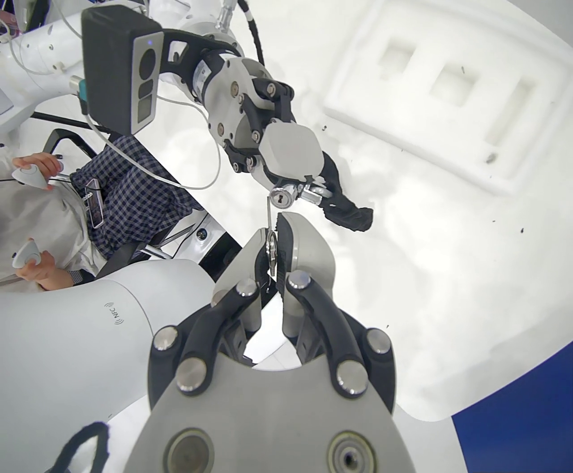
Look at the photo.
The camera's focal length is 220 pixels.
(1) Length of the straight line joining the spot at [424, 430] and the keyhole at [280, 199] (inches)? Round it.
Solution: It's about 59 in.
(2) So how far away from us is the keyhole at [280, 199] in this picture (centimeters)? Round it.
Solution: Roughly 17 cm.
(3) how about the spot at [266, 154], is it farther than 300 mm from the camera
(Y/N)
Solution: N.
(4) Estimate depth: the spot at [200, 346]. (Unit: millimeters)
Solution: That's 62 mm.
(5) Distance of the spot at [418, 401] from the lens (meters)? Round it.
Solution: About 0.38 m from the camera.
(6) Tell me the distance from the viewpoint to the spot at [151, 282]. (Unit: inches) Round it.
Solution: The spot at [151, 282] sits about 15 in away.
